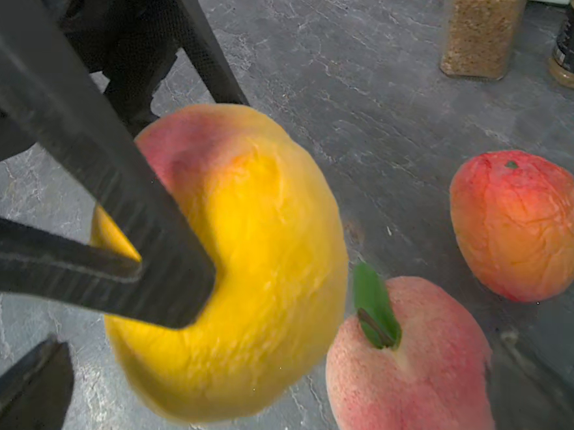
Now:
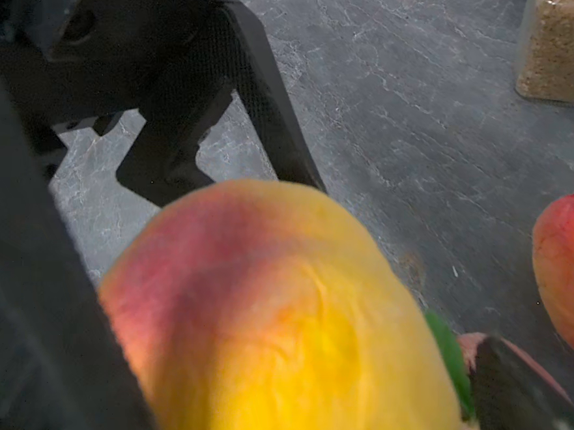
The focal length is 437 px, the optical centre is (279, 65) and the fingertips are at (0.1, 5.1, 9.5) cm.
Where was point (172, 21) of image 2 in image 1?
out of view
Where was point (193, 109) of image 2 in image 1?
[148, 66]
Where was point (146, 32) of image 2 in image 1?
[114, 9]
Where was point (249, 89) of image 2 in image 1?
[192, 46]
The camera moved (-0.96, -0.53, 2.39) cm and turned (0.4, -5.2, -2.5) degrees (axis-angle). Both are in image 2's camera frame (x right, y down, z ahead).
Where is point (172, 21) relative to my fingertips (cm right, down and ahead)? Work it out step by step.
Match in image 1: out of view, so can't triangulate
Depth by eye ~ 11.6 cm
Right of the camera = (x - centre x) * depth / focal length = (172 - 279) * 11.6 / 437 = -2.8 cm
Down from the camera = (y - centre y) * depth / focal length = (21 - 65) * 11.6 / 437 = -1.2 cm
Offset = (right, down, depth) - fingertips = (-2.8, -1.2, 11.6) - (0.1, 5.1, 9.5) = (-2.9, -6.3, 2.1) cm
Between the fingers? no
